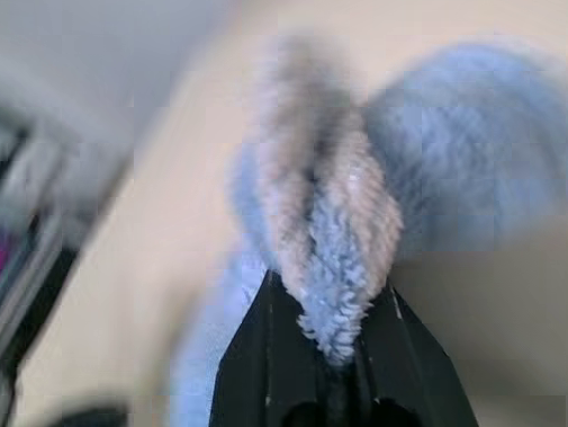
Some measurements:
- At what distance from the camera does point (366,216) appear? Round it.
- Point (366,216) sits about 7 centimeters away.
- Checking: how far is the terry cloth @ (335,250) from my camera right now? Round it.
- It's about 7 centimeters away.
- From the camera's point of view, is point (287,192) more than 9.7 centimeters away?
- No.
